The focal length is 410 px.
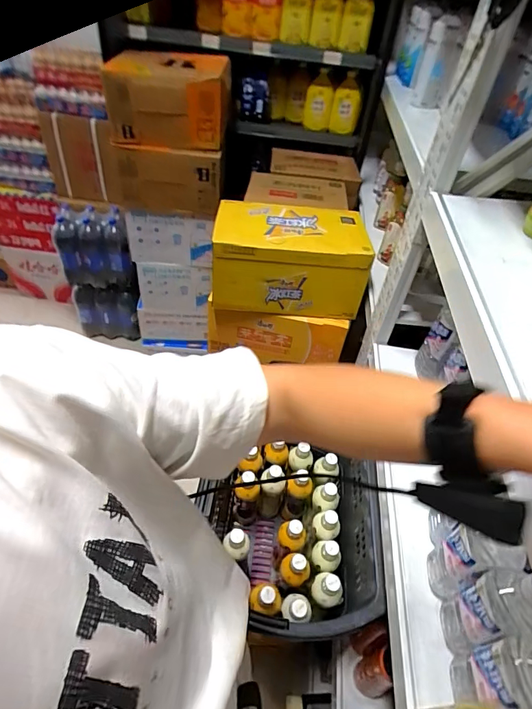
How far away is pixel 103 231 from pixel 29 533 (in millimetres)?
1759

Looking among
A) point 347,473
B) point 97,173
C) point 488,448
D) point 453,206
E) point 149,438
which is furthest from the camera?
point 97,173

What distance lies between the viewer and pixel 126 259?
1779 mm

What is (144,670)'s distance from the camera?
233 mm

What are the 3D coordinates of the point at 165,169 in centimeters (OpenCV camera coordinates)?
(-32.7, -60.4, 132.4)

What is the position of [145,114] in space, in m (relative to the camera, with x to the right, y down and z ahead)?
(-0.372, -0.743, 1.256)

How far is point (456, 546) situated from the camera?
536 mm

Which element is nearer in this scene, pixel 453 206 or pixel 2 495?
pixel 2 495

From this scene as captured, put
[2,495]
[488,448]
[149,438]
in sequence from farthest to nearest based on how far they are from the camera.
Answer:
1. [149,438]
2. [488,448]
3. [2,495]

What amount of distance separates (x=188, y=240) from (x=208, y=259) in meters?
0.131

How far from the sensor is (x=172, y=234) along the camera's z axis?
1.477 m

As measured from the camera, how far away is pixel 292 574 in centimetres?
85.5

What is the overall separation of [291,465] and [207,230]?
2.912 ft

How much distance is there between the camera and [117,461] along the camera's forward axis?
272 mm

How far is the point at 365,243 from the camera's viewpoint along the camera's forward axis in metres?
1.057

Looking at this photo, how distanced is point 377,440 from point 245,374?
0.112 m

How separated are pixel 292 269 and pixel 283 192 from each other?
15.38 inches

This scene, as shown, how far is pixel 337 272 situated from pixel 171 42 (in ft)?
3.591

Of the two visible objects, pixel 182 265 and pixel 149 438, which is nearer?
pixel 149 438

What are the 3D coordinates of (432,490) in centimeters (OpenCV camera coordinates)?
(12.1, 9.9, 29.6)

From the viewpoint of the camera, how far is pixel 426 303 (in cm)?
95.1

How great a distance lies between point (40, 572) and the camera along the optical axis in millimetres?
193

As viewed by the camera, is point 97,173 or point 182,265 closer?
point 182,265
